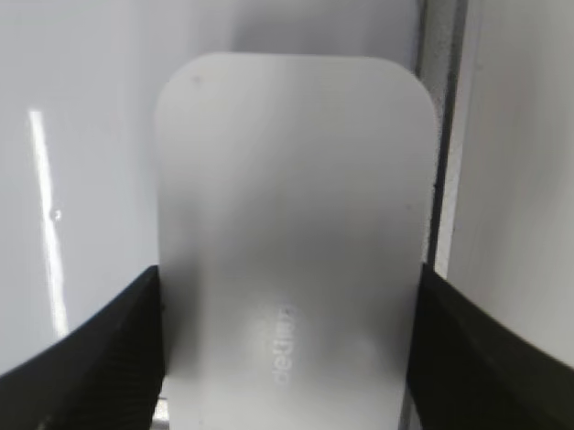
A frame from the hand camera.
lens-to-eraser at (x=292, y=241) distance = 10.0 centimeters
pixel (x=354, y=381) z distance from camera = 11.0 centimeters
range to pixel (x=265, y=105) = 9.4 centimeters
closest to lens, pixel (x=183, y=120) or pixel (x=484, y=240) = Pixel (x=183, y=120)
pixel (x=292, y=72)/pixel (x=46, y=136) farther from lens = Pixel (x=46, y=136)
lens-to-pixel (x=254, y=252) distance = 10.2 centimeters
